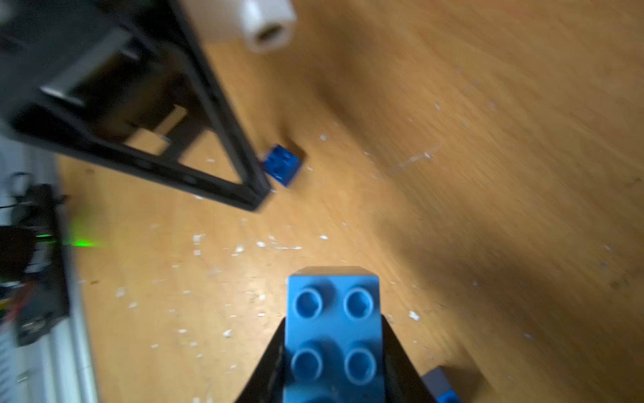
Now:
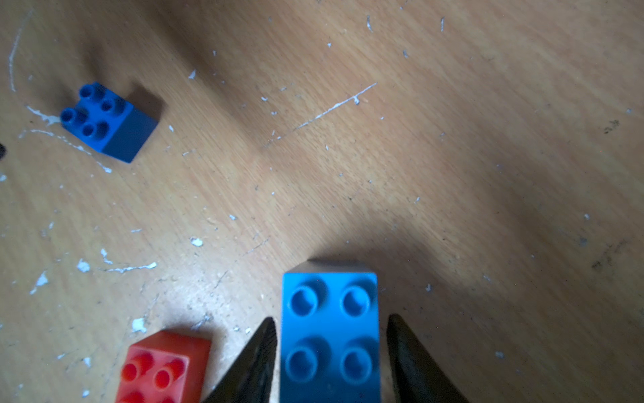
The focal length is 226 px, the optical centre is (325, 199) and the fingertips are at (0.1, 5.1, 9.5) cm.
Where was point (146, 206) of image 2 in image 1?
[294, 213]
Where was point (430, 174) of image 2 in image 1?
[479, 207]
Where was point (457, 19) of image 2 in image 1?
[504, 102]
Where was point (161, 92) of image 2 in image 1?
[305, 147]
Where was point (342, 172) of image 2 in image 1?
[416, 202]
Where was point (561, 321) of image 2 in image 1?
[581, 321]
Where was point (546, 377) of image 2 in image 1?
[566, 358]
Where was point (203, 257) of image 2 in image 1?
[326, 246]
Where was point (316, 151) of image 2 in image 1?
[399, 187]
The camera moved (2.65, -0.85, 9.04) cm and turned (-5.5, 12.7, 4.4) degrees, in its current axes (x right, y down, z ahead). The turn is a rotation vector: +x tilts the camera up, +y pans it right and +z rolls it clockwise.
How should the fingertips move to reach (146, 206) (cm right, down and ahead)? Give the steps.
In image 1: (294, 213)
Lens distortion: small
Without the rotation = (294, 213) rotated by (5.5, -12.7, -4.4) degrees = (241, 196)
Shift in x = 241 − 146 = 95 px
Pixels from centre = 241 − 325 = -84 px
Depth = (focal length × move right − pixels from centre × move ahead) ÷ shift = (226 × 2.65 − (-84) × 9.04) ÷ 95 = (598.9 − (-759.36)) ÷ 95 = 1358.26 ÷ 95 = 14.3 cm
Right of the camera = (x − centre x) × depth ÷ focal length = (146 − 325) × 14.3 ÷ 226 = -11.3 cm
Down from the camera = (y − centre y) × depth ÷ focal length = (206 − 199) × 14.3 ÷ 226 = 0.4 cm
From the fingertips = (right, down, depth) − fingertips = (-11.3, 0.4, 14.3) − (0.1, 5.1, 9.5) = (-11.4, -4.7, 4.8) cm
Between the fingers? no
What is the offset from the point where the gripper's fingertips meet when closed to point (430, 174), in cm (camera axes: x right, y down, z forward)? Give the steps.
In image 1: (479, 207)
Lens distortion: small
Without the rotation = (479, 207) rotated by (5.5, -12.7, -4.4) degrees = (414, 177)
Shift in x = 414 − 430 = -16 px
Pixels from centre = 414 − 325 = 89 px
Depth = (focal length × move right − pixels from centre × move ahead) ÷ shift = (226 × 2.65 − 89 × 9.04) ÷ (-16) = (598.9 − 804.56) ÷ (-16) = -205.66 ÷ (-16) = 12.9 cm
Right of the camera = (x − centre x) × depth ÷ focal length = (430 − 325) × 12.9 ÷ 226 = 6.0 cm
Down from the camera = (y − centre y) × depth ÷ focal length = (174 − 199) × 12.9 ÷ 226 = -1.4 cm
From the fingertips = (right, down, depth) − fingertips = (6.0, -1.4, 12.9) − (0.1, 5.1, 9.5) = (5.9, -6.5, 3.4) cm
Between the fingers? no
